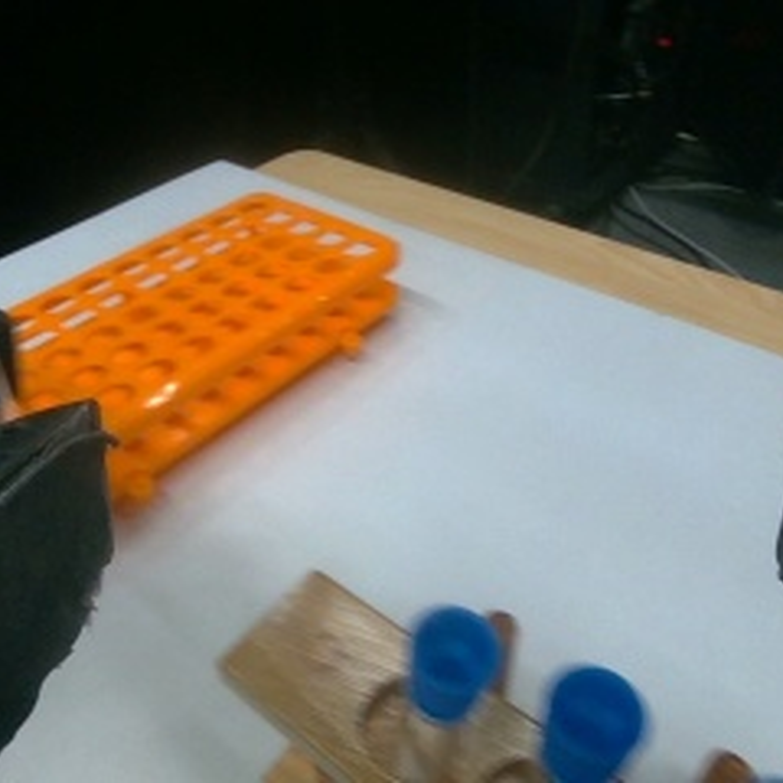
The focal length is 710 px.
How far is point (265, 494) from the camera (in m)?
0.321
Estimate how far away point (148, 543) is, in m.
0.304
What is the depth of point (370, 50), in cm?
151.8
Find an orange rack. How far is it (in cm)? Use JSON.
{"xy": [200, 318], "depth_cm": 35.7}
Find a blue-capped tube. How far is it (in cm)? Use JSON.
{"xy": [455, 647], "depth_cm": 12.5}
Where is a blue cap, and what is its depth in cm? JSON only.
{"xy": [595, 722], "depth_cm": 11.3}
